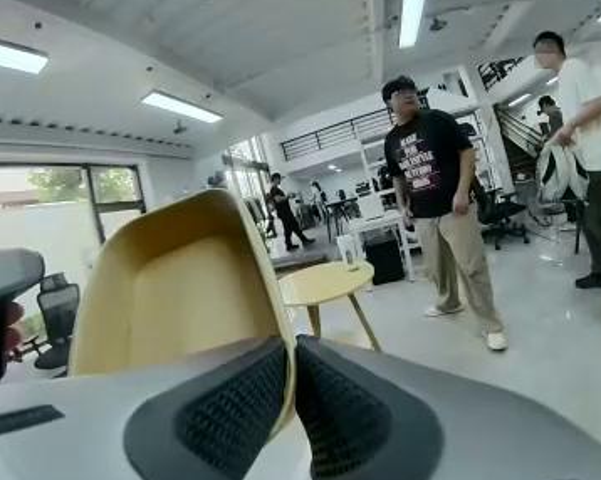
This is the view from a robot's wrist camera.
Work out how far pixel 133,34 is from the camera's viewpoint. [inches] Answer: Depth: 52.8 in.
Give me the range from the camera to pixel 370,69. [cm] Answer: Roughly 316.9 cm.
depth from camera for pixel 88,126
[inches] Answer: Looks like 93.3 in.
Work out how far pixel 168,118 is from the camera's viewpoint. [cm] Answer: Maybe 300.5 cm.
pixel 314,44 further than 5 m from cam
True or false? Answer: false
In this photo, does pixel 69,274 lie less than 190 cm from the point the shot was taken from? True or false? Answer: false
